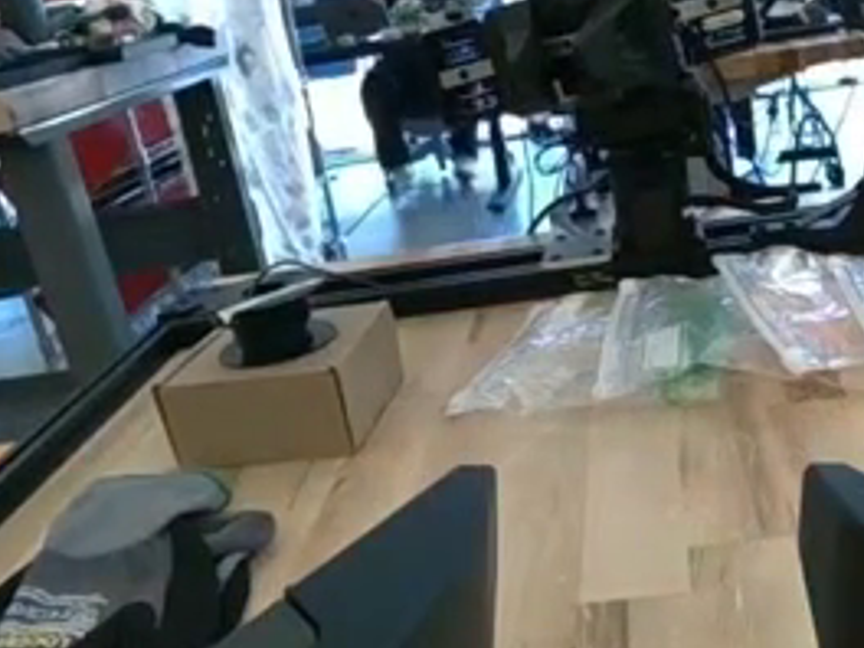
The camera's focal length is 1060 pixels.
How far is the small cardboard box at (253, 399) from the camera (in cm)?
57.7
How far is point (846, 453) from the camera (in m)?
0.45
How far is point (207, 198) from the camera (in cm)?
204.4
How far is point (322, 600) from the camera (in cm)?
7.1
